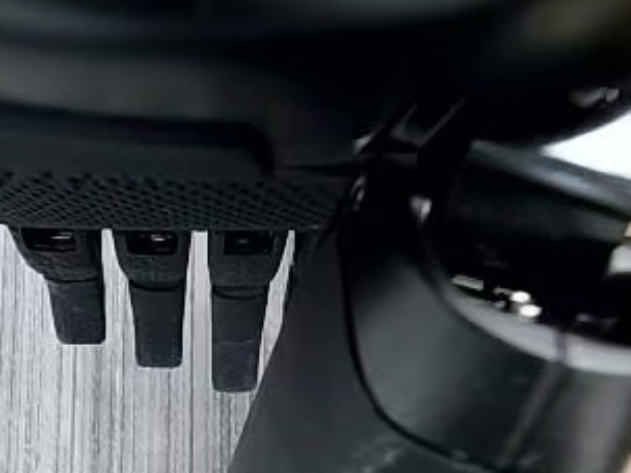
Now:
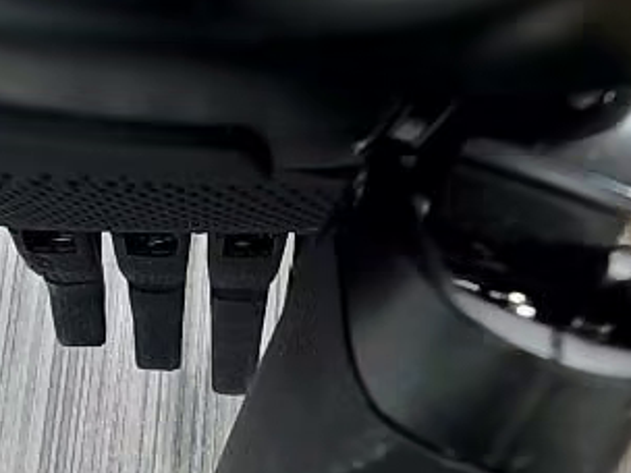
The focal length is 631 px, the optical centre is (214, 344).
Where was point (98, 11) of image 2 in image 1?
on the gripper
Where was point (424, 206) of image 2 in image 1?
on the gripper
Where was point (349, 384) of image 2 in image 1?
on the gripper
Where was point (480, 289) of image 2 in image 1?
on the gripper
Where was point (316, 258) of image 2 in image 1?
on the gripper
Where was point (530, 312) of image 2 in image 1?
on the gripper
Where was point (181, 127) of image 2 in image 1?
on the gripper
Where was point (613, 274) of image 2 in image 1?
on the gripper
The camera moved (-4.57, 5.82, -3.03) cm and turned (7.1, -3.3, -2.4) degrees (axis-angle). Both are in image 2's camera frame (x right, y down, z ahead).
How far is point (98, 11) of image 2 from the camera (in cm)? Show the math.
Match in image 1: it moves with the camera, so can't triangulate
Depth by eye ≈ 5.2 cm
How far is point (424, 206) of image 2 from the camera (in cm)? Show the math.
Match in image 1: it moves with the camera, so can't triangulate
Depth by eye ≈ 6.1 cm
